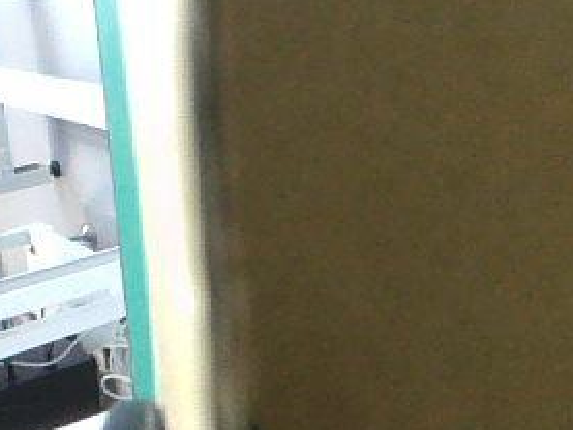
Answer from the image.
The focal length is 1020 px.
**Question:** I'd like the distance from the camera to pixel (56, 48). (in m) Roughly is fine.
**Answer:** Pixel (56, 48) lies at roughly 2.7 metres from the camera.

**Question:** Tell me if pixel (38, 102) is farther away than pixel (96, 331). True or false?
**Answer:** true

**Question:** Find the distance between pixel (25, 60) and the camera. (in m) Roughly is fine.
**Answer:** Pixel (25, 60) has a depth from the camera of 2.9 metres.

